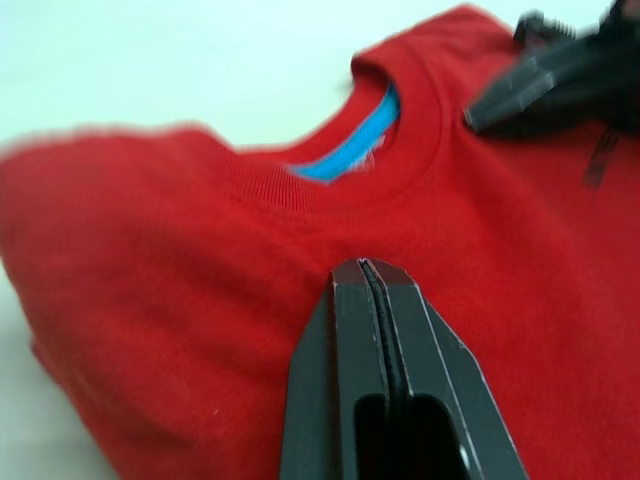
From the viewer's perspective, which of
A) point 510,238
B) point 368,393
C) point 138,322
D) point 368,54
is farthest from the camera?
point 368,54

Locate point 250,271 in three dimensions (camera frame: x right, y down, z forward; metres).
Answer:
(-0.016, 0.008, 0.090)

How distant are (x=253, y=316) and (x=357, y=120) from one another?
0.322 feet

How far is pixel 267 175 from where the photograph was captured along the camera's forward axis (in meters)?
0.12

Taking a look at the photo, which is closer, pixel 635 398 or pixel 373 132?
pixel 635 398

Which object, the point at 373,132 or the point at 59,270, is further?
the point at 373,132

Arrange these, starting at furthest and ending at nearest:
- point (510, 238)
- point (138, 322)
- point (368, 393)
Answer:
point (510, 238) > point (138, 322) > point (368, 393)

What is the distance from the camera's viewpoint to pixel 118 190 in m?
0.09

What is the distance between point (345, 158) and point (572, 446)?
101 millimetres

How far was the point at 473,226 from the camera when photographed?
120 mm

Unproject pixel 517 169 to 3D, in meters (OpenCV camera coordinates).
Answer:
(0.068, -0.024, 0.134)

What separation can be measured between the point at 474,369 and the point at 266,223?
2.51 inches

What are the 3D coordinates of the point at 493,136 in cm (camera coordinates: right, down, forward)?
(6.4, -3.8, 14.4)

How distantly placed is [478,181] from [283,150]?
0.220 ft

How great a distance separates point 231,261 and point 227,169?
4.1 centimetres

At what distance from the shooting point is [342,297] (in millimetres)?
71

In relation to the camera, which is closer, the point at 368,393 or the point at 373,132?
the point at 368,393

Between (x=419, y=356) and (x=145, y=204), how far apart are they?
2.79 inches

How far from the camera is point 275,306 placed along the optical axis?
0.09 meters

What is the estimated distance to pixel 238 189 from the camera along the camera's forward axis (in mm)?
116

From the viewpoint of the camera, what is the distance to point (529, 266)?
0.11m

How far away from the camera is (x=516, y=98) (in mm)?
140

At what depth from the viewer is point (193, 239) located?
0.09 meters
